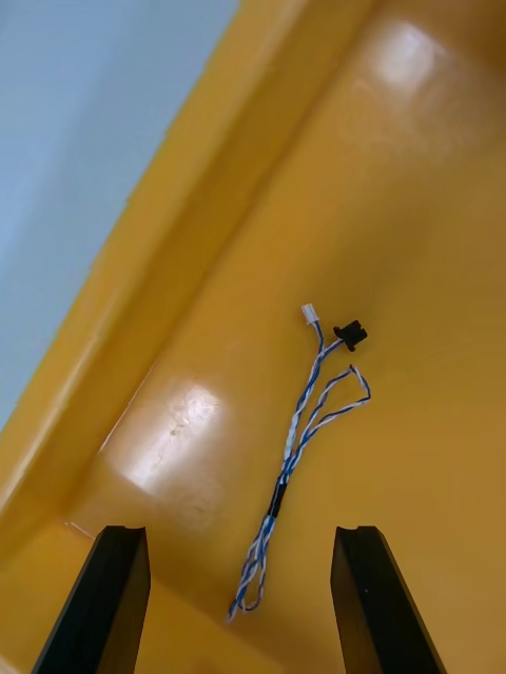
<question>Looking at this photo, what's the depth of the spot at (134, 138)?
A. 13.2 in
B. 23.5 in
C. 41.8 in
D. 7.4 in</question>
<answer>D</answer>
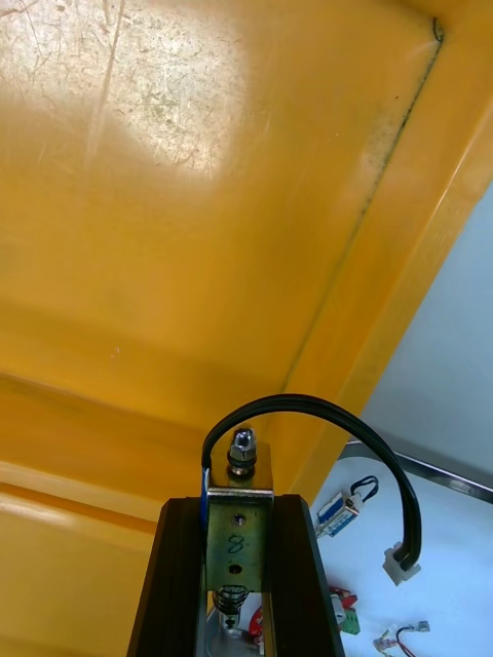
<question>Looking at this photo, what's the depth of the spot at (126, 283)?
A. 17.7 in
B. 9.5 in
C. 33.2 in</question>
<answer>B</answer>
